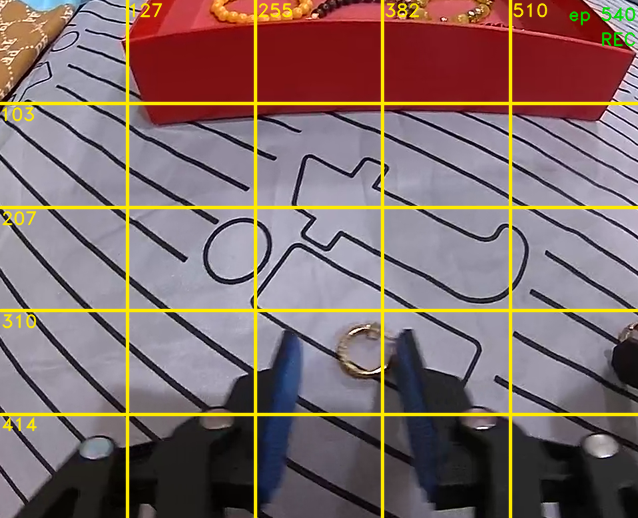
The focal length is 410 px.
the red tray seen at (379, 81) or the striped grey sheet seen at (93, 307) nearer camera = The striped grey sheet.
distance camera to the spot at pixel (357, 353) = 5.1 in.
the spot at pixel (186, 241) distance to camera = 5.9 in.
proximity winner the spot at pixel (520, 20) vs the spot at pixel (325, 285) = The spot at pixel (325, 285).
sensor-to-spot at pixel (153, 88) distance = 6.2 in.
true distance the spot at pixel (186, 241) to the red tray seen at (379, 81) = 4.1 in.
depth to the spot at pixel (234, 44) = 5.6 in.
